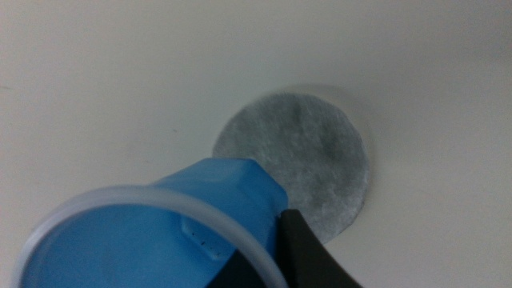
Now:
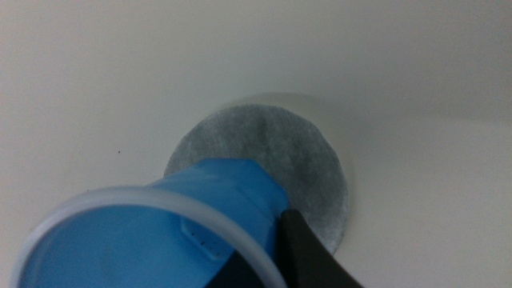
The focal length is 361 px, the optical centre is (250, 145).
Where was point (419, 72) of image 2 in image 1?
[434, 67]
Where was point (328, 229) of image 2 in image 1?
[350, 197]
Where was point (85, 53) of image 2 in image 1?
[147, 47]
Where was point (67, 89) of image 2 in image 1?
[132, 77]
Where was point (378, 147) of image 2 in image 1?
[396, 130]
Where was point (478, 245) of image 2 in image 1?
[479, 214]
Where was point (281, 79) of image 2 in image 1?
[313, 71]
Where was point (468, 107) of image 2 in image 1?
[475, 97]
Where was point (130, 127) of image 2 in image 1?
[184, 110]
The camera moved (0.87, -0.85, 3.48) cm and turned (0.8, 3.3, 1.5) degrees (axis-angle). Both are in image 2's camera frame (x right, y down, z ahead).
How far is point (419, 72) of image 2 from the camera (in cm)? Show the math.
In image 1: (434, 67)
Lens distortion: small
With the camera's turn undone = (434, 67) rotated by (-0.8, -3.3, -1.5) degrees = (406, 70)
Disparity in x = 406 - 419 = -13 px
Pixels from centre = 406 - 250 = 156 px
Depth = (focal length * move right - pixels from centre * move ahead) / disparity = (361 * 0.87 - 156 * 3.48) / (-13) = (314.07 - 542.88) / (-13) = -228.81 / (-13) = 17.6 cm
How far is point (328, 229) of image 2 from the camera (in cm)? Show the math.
In image 1: (350, 197)
Lens distortion: small
With the camera's turn undone = (350, 197) rotated by (-0.8, -3.3, -1.5) degrees = (329, 199)
Disparity in y = 199 - 229 = -30 px
Pixels from centre = 199 - 145 = 54 px
Depth = (focal length * move down - pixels from centre * move ahead) / disparity = (361 * (-0.85) - 54 * 3.48) / (-30) = (-306.85 - 187.92) / (-30) = -494.77 / (-30) = 16.5 cm
